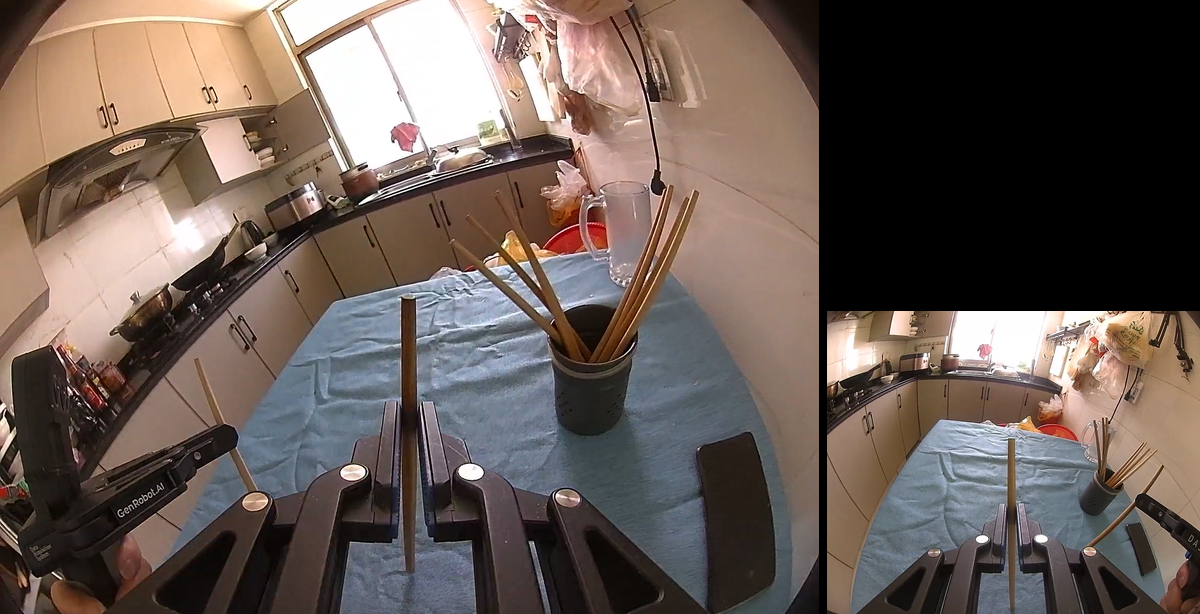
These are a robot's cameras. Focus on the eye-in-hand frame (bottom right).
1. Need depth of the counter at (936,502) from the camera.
284 millimeters
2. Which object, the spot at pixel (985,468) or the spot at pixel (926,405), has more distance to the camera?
the spot at pixel (926,405)
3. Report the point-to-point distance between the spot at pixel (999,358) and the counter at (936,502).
1949 millimeters
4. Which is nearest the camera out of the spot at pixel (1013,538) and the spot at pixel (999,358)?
the spot at pixel (1013,538)
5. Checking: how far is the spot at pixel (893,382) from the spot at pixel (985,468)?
1328 millimeters
